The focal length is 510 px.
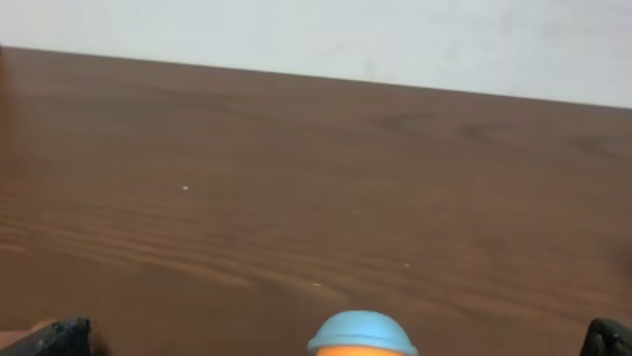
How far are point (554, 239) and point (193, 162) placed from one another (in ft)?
0.987

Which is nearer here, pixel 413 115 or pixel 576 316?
pixel 576 316

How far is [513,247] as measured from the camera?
1.205ft

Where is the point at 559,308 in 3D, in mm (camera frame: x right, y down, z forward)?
(155, 83, 320)

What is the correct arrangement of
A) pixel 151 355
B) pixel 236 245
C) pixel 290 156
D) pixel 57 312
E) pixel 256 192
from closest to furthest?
pixel 151 355 < pixel 57 312 < pixel 236 245 < pixel 256 192 < pixel 290 156

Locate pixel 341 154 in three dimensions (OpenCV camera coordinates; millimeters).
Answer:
(23, -22, 467)

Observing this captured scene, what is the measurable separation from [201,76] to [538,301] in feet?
1.460

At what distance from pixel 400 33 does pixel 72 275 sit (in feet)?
1.335

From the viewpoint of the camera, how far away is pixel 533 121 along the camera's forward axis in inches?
20.89

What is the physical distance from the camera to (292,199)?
40.8 centimetres

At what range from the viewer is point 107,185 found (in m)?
0.418

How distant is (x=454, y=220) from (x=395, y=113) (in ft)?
0.582

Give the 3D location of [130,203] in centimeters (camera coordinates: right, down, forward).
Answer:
(-14.3, 1.9, 39.8)

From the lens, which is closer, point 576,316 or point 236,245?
point 576,316

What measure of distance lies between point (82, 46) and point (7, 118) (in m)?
0.184

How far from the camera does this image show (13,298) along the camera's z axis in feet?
1.036

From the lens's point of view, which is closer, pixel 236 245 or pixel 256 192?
pixel 236 245

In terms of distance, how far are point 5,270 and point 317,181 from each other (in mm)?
231

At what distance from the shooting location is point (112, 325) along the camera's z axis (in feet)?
0.987

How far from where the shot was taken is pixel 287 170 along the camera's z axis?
17.41 inches

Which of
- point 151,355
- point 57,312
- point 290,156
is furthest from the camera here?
point 290,156

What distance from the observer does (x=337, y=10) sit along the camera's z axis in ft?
1.846

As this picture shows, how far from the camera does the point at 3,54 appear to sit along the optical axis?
65.0 centimetres
